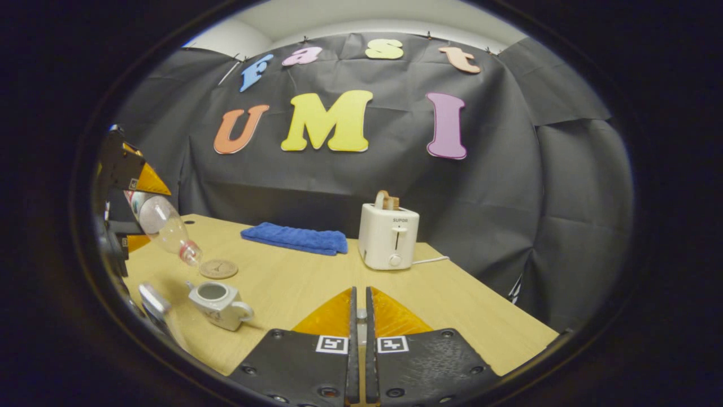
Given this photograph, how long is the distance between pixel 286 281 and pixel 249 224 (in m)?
0.542

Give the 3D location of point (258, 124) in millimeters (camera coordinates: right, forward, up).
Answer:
(-470, 673, 513)

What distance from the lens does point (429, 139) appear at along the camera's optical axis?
59.0 cm

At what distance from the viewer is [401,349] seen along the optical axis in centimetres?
6.1

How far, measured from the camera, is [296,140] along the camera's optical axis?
0.671 meters

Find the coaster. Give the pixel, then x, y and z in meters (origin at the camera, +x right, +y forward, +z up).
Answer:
(218,268), at (-0.315, 0.319, -0.122)

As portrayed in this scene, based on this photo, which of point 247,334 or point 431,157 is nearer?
point 247,334

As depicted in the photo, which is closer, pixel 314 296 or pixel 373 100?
pixel 314 296

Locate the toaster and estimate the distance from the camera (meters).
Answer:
(389, 237), 0.442 meters

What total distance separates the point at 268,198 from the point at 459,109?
88.6 cm

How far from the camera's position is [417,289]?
36.4 cm

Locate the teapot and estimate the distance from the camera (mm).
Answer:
(217, 304), 146 mm

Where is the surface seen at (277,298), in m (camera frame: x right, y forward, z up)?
(-0.143, 0.279, -0.156)

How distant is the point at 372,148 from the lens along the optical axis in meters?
0.635

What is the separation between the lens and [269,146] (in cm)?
68.5

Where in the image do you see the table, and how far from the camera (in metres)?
(305,282), 0.357 metres

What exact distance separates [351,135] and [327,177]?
203 millimetres

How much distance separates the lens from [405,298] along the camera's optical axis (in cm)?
32.3

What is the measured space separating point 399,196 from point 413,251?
27.8cm

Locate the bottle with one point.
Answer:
[164,226]

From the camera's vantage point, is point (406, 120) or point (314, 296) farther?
point (406, 120)

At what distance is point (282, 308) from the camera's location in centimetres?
25.4

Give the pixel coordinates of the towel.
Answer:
(295,238)
